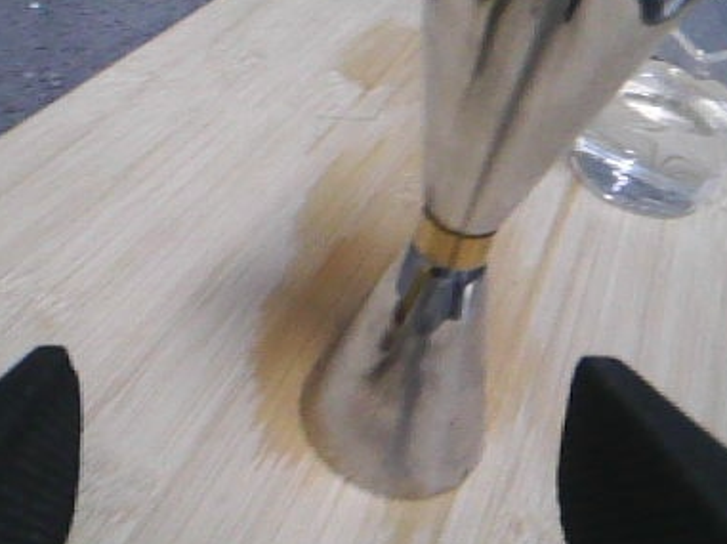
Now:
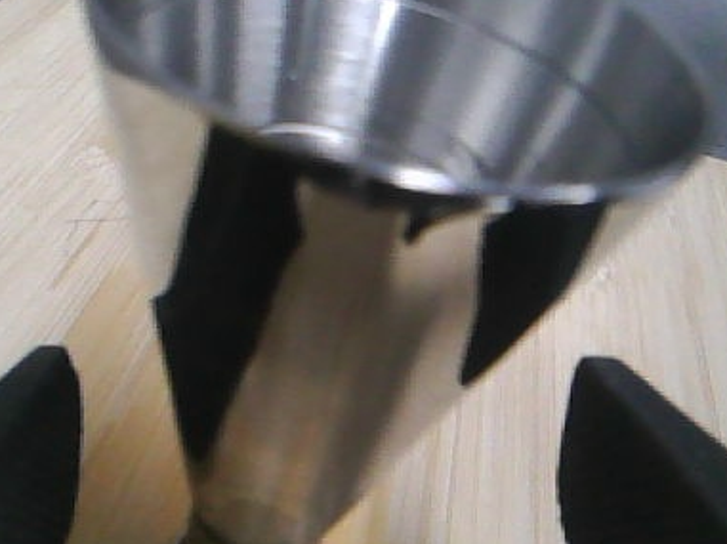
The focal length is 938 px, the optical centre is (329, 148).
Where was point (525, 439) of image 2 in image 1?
[640, 294]
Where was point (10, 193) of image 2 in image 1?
[277, 94]
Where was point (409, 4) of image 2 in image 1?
out of view
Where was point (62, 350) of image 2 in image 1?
on the gripper
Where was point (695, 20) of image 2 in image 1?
out of view
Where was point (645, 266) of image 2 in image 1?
out of view
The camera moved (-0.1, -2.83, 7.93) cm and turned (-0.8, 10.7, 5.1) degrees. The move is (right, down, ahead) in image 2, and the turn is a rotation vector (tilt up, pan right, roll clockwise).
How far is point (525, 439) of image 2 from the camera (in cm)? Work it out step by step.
Match in image 1: (640, 294)
Lens distortion: small
Without the rotation = (640, 294) rotated by (0.8, -10.7, -5.1) degrees = (465, 255)
Parallax in y = 255 - 439 = -184 px
Pixels from centre = 255 - 148 = 107 px
Depth = (focal length · move down - pixels from centre · move ahead) / parallax = (938 · (-2.83) - 107 · 7.93) / (-184) = (-2654.54 - 848.51) / (-184) = -3503.05 / (-184) = 19.0 cm
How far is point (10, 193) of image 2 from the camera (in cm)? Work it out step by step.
Match in image 1: (277, 94)
Lens distortion: small
Without the rotation = (277, 94) rotated by (0.8, -10.7, -5.1) degrees = (92, 92)
Parallax in y = 92 - 193 = -101 px
Pixels from centre = 92 - 148 = -56 px
Depth = (focal length · move down - pixels from centre · move ahead) / parallax = (938 · (-2.83) - (-56) · 7.93) / (-101) = (-2654.54 - (-444.08)) / (-101) = -2210.46 / (-101) = 21.9 cm
